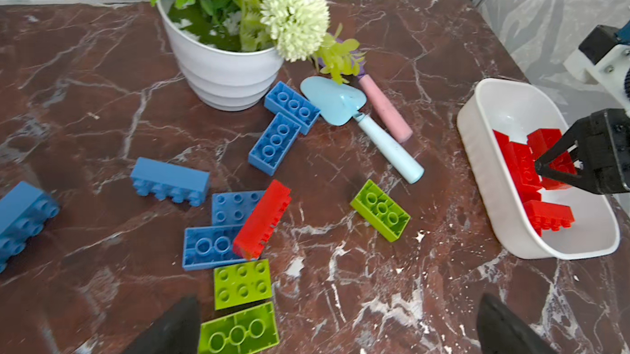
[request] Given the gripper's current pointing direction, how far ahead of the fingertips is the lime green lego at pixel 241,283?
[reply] 13.0 centimeters
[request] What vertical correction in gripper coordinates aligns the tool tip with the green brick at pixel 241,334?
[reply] 16.6 centimeters down
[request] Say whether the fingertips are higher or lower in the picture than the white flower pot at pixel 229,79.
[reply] Lower
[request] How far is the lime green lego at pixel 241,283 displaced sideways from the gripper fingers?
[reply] 8.4 centimeters left
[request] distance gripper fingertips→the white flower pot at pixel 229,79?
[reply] 25.3 centimeters
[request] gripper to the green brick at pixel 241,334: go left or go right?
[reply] Left
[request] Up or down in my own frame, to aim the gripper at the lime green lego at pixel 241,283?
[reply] Down
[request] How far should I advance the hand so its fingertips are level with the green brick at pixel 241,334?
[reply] 10.1 centimeters
